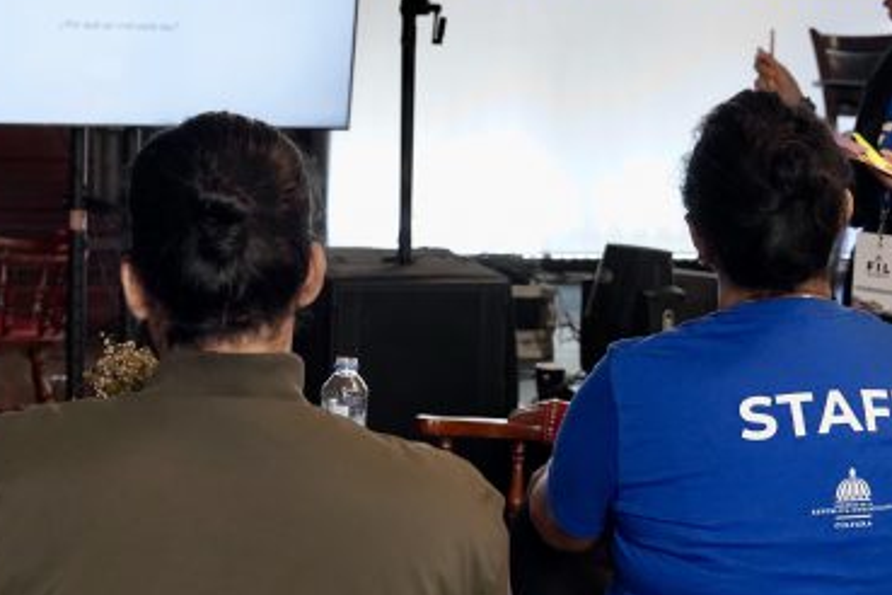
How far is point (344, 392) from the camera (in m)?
2.992
